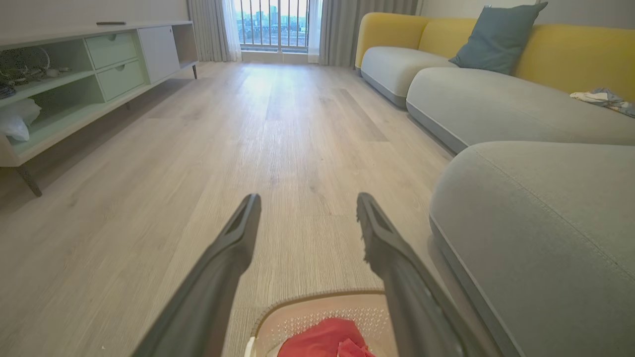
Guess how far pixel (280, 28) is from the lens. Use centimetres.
348.6 centimeters
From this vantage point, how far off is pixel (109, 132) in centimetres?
132.0 centimeters
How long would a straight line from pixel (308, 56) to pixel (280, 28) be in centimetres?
55.7 centimeters
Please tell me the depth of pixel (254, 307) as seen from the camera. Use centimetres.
56.8 centimeters
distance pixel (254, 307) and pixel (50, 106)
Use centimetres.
133.7 centimeters
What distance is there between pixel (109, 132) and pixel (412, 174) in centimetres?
161.8 centimeters
